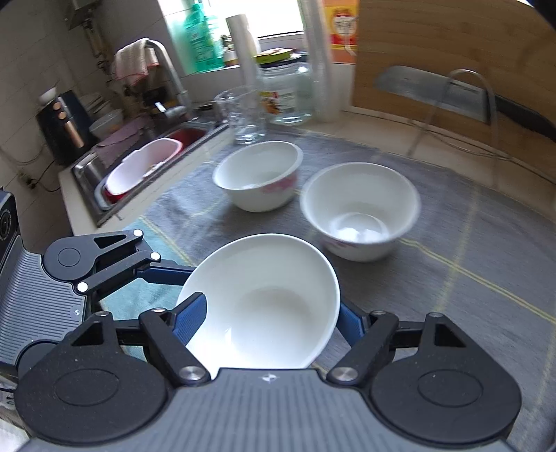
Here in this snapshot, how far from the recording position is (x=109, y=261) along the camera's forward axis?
166 mm

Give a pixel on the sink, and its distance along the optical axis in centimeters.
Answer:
[87, 172], 77.0 centimeters

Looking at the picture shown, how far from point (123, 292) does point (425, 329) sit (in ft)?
1.003

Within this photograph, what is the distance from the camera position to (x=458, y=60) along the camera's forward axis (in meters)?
0.216

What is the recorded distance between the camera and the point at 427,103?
0.910 feet

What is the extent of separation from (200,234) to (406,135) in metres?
0.360

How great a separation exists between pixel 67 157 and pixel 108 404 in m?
1.186

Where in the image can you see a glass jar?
(285, 94)

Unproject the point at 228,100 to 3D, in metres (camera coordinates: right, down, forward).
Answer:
(-0.069, -0.226, 0.391)

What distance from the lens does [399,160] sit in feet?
1.074

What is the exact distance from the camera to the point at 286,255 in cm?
15.3

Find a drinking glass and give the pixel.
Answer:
(241,114)

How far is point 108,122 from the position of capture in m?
0.836

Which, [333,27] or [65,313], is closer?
[65,313]

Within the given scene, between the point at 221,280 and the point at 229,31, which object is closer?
the point at 221,280

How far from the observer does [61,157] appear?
81.4 centimetres

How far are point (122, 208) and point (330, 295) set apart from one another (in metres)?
0.436

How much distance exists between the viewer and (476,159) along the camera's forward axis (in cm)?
29.7

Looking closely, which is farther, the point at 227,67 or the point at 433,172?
the point at 227,67

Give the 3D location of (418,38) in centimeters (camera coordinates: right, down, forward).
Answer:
(20.5, -27.5, 24.0)
